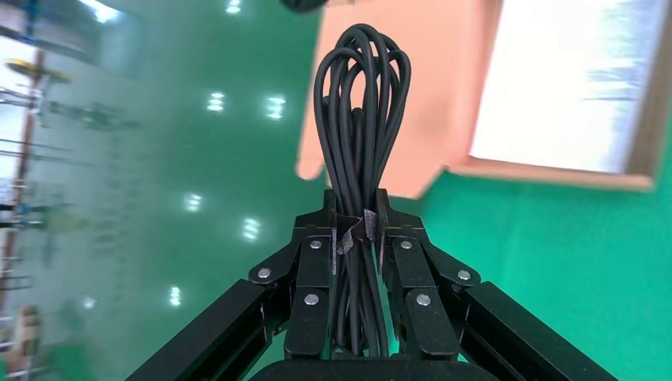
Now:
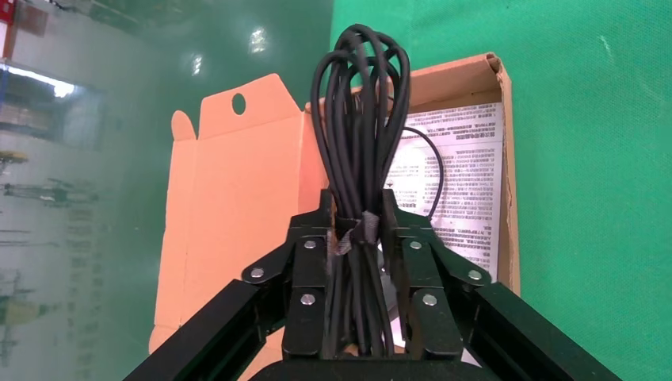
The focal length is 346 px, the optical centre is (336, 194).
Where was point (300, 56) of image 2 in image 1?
out of view
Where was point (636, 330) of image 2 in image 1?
out of view
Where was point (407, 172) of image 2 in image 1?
[561, 17]
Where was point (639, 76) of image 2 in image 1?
out of view
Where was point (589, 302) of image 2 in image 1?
out of view
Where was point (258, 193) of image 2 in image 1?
[418, 36]
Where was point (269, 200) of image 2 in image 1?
[430, 40]
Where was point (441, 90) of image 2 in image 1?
out of view
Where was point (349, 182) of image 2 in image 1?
moved
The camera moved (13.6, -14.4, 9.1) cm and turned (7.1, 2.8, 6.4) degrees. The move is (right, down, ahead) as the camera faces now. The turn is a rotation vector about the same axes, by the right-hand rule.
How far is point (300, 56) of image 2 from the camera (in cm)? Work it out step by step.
Match in image 1: out of view, so can't triangulate
Depth by eye ~ 38.6 cm
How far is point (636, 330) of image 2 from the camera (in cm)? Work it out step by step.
Match in image 1: out of view, so can't triangulate
Depth by eye ~ 20.2 cm
